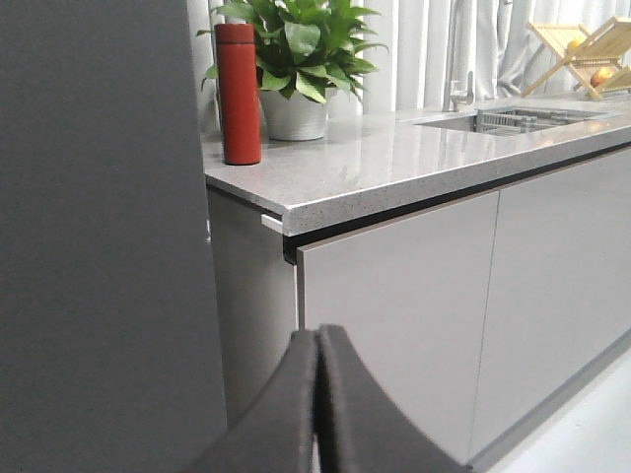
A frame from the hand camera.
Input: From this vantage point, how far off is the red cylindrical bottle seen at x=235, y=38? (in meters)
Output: It's roughly 0.773 m from the lens.
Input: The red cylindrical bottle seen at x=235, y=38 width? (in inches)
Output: That'd be about 2.6 in.
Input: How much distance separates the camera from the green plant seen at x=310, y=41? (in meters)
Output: The green plant seen at x=310, y=41 sits about 0.938 m away.
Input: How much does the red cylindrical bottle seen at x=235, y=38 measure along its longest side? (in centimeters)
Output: Somewhere around 22.9 cm.
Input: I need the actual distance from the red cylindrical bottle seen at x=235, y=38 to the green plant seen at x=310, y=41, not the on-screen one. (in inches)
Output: roughly 8.3 in
